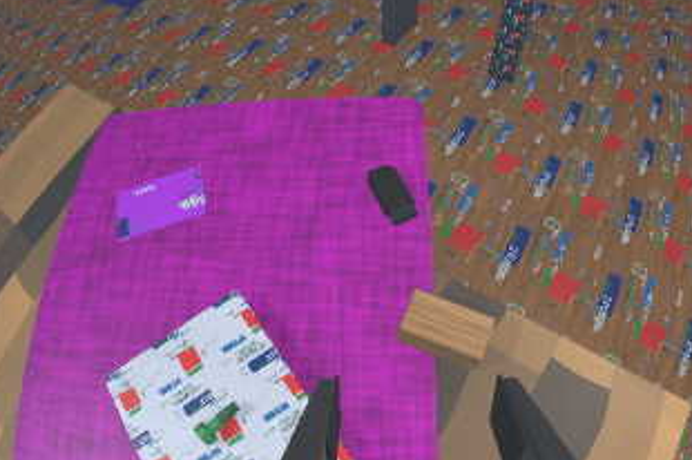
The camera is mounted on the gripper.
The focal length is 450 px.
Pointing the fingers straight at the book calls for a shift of 9.5 cm left and 13.3 cm down.
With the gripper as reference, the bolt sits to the left.
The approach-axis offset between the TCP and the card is 26.4 cm.
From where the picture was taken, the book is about 25.3 cm away.
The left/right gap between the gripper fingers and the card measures 19.9 cm left.
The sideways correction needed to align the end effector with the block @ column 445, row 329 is 3.2 cm right.
